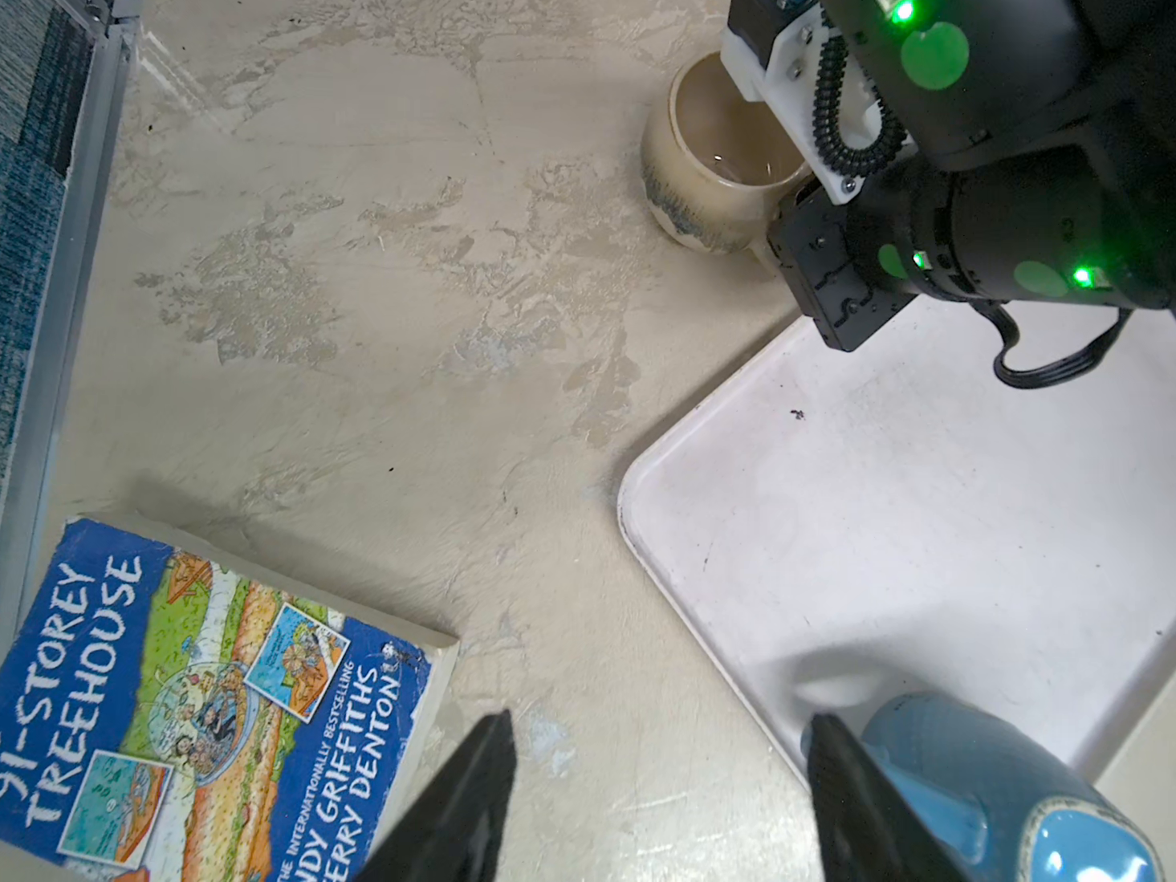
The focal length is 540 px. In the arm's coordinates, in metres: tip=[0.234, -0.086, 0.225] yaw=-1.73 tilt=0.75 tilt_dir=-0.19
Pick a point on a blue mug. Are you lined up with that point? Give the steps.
Blue mug: at (998, 794)
Going straight down, the gripper lands at: (646, 598)
Offset right in the picture ≈ 0.129 m
Offset up in the picture ≈ -0.058 m
Picture right, in the arm's axes = (cos(yaw), sin(yaw)) = (cos(-1.73), sin(-1.73)) = (-0.159, -0.987)
Picture up, in the arm's axes = (-sin(yaw), cos(yaw)) = (0.987, -0.159)
Move = offset right × picture right + offset up × picture up = 0.129 × (-0.159, -0.987) + (-0.058) × (0.987, -0.159) = (-0.078, -0.118) m
New position = tip + move = (0.234, -0.086) + (-0.078, -0.118) = (0.156, -0.204) m
Distance to move = √((-0.078)² + (-0.118)²) = 0.141 m
Lined up (within 0.02 m)? 0.141 ≥ 0.02, so no
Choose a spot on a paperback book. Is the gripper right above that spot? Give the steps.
Paperback book: at (172, 712)
Going straight down, the gripper lands at: (646, 598)
Offset right in the picture ≈ -0.223 m
Offset up in the picture ≈ -0.043 m
Picture right, in the arm's axes = (cos(yaw), sin(yaw)) = (cos(-1.73), sin(-1.73)) = (-0.159, -0.987)
Picture up, in the arm's axes = (-sin(yaw), cos(yaw)) = (0.987, -0.159)
Move = offset right × picture right + offset up × picture up = -0.223 × (-0.159, -0.987) + (-0.043) × (0.987, -0.159) = (-0.007, 0.227) m
New position = tip + move = (0.234, -0.086) + (-0.007, 0.227) = (0.227, 0.141) m
Distance to move = √((-0.007)² + 0.227²) = 0.227 m
Lined up (within 0.02 m)? 0.227 ≥ 0.02, so no
